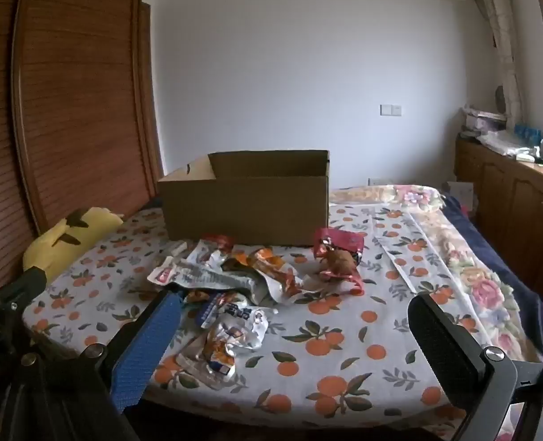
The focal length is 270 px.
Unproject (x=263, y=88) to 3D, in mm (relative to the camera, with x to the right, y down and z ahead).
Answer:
(-79, -1023, 1953)

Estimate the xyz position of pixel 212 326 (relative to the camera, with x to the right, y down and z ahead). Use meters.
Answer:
(-0.067, 0.117, 0.284)

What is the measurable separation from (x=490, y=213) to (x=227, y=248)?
178.4 centimetres

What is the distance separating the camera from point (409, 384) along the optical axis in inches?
7.83

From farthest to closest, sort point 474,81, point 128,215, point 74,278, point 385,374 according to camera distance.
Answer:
1. point 474,81
2. point 128,215
3. point 74,278
4. point 385,374

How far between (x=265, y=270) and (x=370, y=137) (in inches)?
75.22

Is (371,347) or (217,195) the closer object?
(371,347)

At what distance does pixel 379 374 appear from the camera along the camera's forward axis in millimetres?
218

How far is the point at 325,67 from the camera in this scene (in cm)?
180.7

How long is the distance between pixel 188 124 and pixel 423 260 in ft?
7.26

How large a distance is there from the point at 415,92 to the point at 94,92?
2.10m

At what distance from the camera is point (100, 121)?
912 millimetres

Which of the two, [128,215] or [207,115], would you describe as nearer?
[128,215]

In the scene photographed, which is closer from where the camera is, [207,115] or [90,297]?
[90,297]

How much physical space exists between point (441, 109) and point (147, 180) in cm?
214.7

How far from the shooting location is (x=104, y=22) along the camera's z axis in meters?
0.78

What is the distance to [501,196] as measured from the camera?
124.8 centimetres

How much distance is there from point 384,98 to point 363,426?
83.76 inches

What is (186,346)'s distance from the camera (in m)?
0.28

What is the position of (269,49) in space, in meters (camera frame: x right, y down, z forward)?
(-0.044, -1.312, 1.810)

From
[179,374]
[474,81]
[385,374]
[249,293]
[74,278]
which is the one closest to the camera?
[385,374]

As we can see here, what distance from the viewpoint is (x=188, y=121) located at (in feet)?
7.10

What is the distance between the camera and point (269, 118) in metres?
2.05
